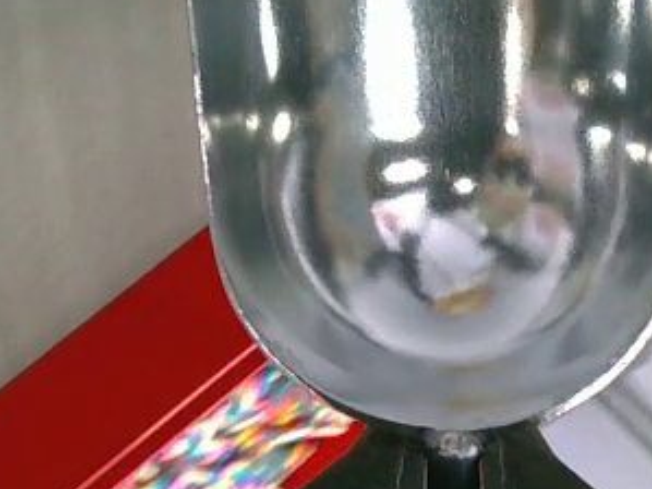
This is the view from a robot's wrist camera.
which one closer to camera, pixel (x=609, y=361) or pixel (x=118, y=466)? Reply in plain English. Comparing pixel (x=609, y=361) and pixel (x=118, y=466), the smaller distance from the camera belongs to pixel (x=609, y=361).
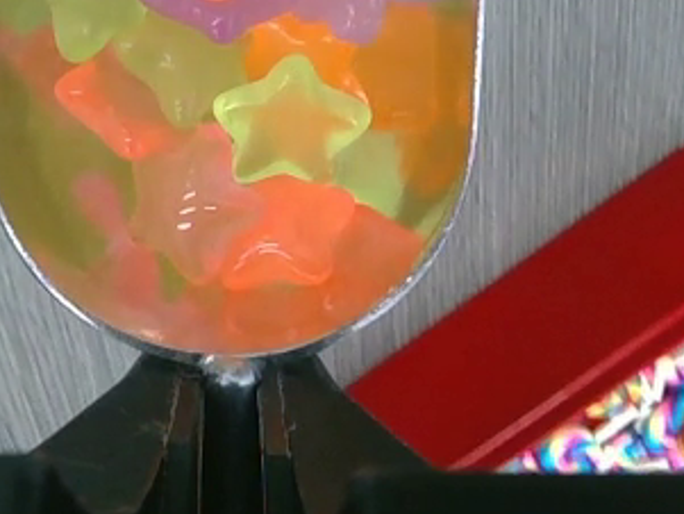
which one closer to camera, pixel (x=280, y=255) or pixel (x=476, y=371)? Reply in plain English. Comparing pixel (x=280, y=255) and pixel (x=476, y=371), the smaller distance from the camera belongs to pixel (x=280, y=255).
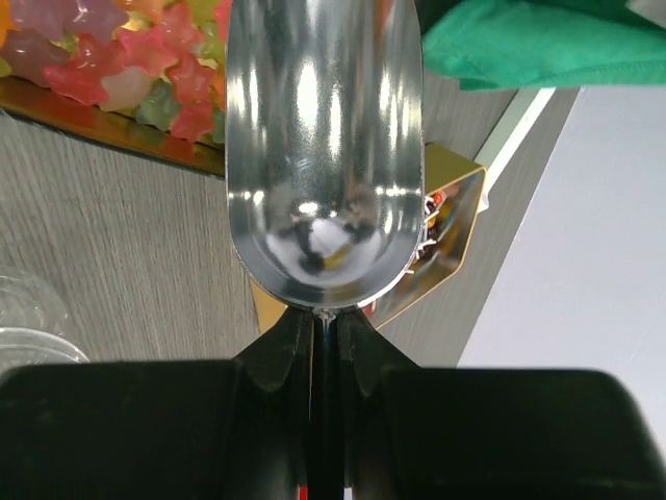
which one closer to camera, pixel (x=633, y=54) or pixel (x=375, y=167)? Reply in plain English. Comparing pixel (x=633, y=54) and pixel (x=375, y=167), the smaller distance from the camera belongs to pixel (x=375, y=167).
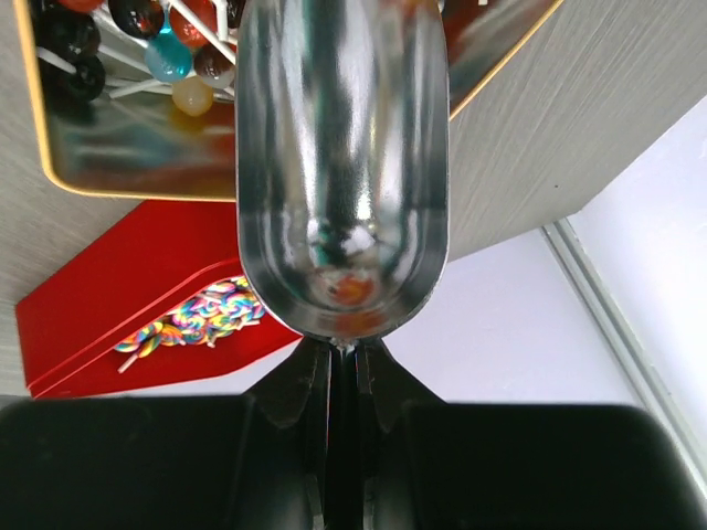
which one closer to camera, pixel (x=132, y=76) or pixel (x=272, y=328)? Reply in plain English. Comparing pixel (x=132, y=76) and pixel (x=272, y=328), the smaller distance from the camera belongs to pixel (x=132, y=76).
